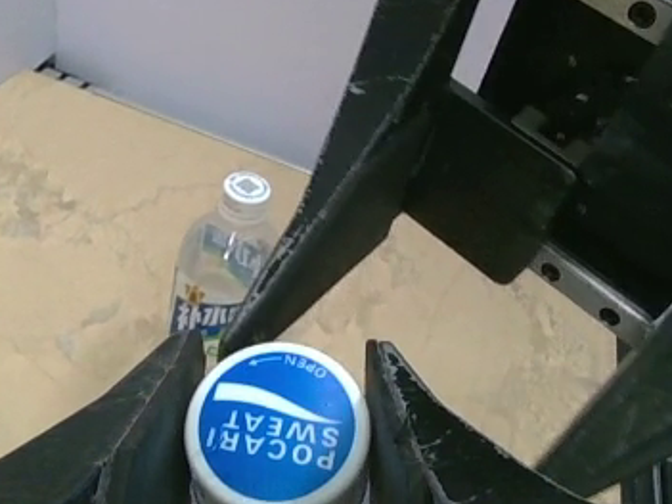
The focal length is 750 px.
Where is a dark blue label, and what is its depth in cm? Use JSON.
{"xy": [276, 426], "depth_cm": 11.8}
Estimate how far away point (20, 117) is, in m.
0.777
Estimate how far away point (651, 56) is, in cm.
15.6
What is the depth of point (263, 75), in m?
0.833
